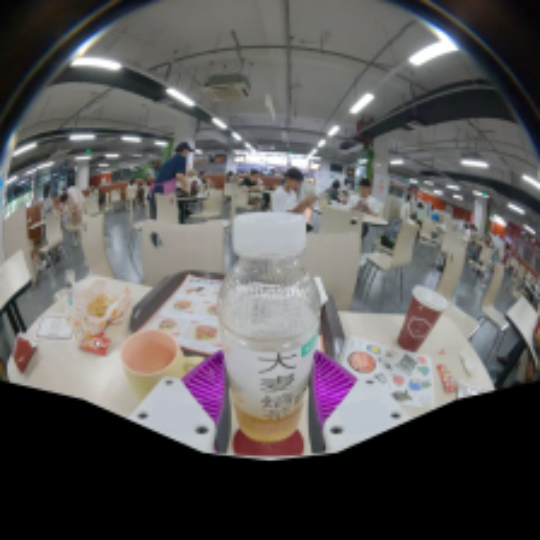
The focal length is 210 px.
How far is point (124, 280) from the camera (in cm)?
203.3
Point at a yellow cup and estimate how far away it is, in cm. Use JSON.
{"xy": [148, 357], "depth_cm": 24.1}
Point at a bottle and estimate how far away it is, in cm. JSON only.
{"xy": [268, 312], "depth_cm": 9.0}
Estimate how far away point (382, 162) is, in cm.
548.8
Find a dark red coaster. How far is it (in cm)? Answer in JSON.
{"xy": [242, 444], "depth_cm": 19.2}
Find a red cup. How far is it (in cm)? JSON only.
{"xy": [425, 307], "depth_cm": 31.3}
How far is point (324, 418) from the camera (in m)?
0.071
